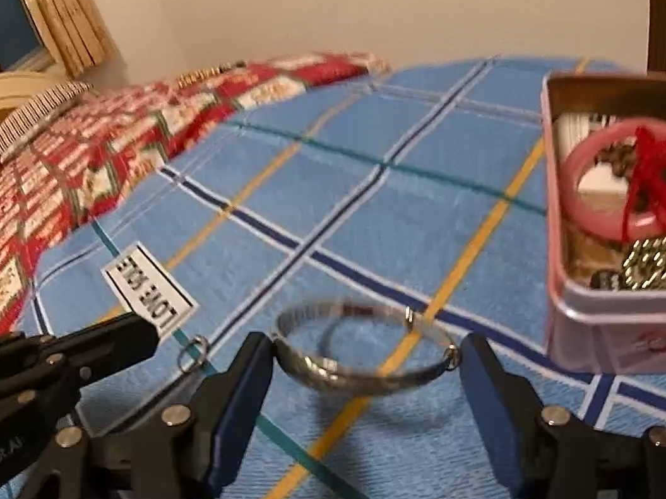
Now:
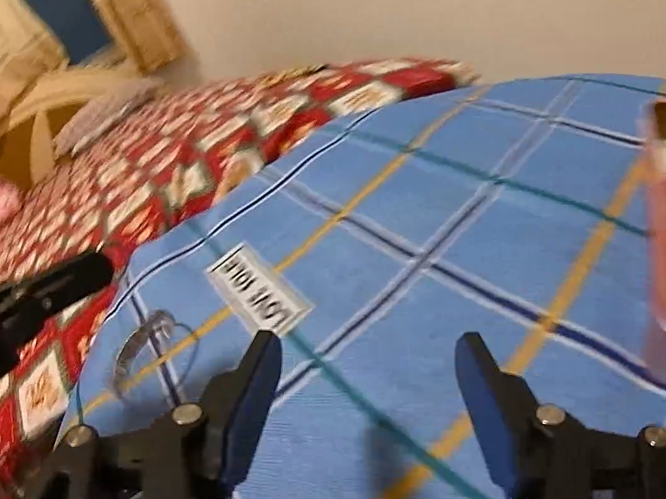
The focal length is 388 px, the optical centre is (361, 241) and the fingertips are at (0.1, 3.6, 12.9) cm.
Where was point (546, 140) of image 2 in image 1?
[441, 122]
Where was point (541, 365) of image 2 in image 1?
[426, 356]
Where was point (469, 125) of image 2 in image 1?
[365, 112]
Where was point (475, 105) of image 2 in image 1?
[374, 92]
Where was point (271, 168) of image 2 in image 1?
[171, 166]
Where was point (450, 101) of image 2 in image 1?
[350, 90]
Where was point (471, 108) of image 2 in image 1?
[370, 96]
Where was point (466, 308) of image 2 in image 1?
[346, 298]
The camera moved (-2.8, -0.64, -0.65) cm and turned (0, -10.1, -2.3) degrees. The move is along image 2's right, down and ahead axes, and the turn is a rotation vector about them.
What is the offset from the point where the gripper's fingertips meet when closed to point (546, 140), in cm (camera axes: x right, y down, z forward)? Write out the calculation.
Match in image 1: (441, 122)
Lens distortion: too large to triangulate
Estimated depth: about 24.5 cm
Right of the camera: about 13.1 cm
Down from the camera: about -7.1 cm
From the fingertips = (right, down, depth) - fingertips = (13.1, -7.1, 24.5) - (0.1, 3.6, 12.9) = (13.0, -10.7, 11.6) cm
Between the fingers? no
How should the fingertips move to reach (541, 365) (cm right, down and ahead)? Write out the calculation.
Match in image 1: (426, 356)
Lens distortion: too large to triangulate
Estimated depth: about 14.6 cm
Right of the camera: about 7.6 cm
Down from the camera: about 5.3 cm
From the fingertips = (right, down, depth) - fingertips = (7.6, 5.3, 14.6) - (0.1, 3.6, 12.9) = (7.5, 1.7, 1.7) cm
Between the fingers? no
